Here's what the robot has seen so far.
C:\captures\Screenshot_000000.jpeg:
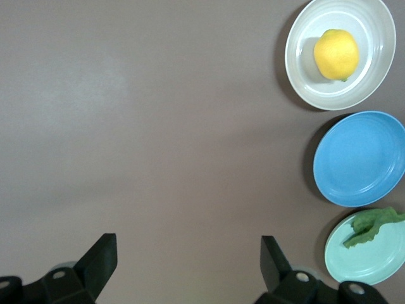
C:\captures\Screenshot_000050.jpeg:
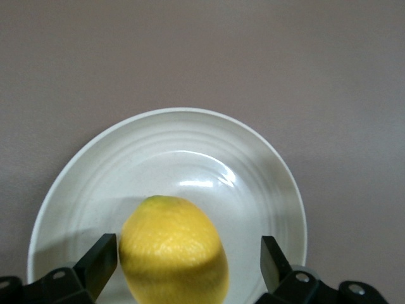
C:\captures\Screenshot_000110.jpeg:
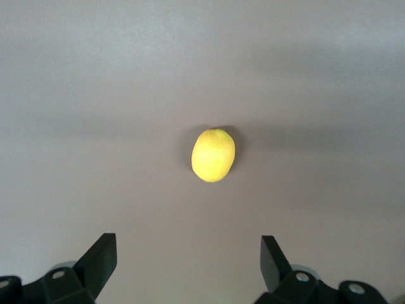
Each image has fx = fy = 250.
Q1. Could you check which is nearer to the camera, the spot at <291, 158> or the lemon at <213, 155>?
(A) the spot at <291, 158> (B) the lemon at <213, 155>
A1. (B) the lemon at <213, 155>

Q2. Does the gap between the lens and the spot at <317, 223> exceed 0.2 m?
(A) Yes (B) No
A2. (A) Yes

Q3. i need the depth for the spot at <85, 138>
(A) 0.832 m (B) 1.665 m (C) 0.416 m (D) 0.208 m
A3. (C) 0.416 m

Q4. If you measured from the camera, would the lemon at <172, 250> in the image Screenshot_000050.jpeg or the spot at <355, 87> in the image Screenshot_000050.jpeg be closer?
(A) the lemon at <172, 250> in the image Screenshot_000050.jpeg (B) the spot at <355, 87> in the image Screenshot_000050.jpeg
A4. (A) the lemon at <172, 250> in the image Screenshot_000050.jpeg

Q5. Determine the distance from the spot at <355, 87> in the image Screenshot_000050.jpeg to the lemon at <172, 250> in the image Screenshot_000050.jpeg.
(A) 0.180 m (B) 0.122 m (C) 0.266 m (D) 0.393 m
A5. (C) 0.266 m

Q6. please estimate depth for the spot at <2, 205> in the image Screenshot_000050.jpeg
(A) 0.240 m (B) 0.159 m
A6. (B) 0.159 m

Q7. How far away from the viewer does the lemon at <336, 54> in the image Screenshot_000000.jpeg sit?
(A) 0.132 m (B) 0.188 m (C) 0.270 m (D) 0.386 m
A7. (D) 0.386 m

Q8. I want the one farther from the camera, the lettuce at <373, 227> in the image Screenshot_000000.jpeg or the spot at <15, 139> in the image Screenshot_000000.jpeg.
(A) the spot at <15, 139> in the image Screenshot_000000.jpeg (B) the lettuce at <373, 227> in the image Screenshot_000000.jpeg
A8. (B) the lettuce at <373, 227> in the image Screenshot_000000.jpeg

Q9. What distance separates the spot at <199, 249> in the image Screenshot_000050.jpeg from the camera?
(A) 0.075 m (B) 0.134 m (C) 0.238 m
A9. (B) 0.134 m

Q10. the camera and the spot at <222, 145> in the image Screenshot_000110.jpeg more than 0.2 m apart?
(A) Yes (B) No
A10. (A) Yes

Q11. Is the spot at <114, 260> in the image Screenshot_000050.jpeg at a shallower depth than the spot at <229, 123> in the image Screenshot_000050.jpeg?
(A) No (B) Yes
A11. (B) Yes

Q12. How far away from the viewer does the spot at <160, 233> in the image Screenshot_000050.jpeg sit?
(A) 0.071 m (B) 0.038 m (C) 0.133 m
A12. (C) 0.133 m

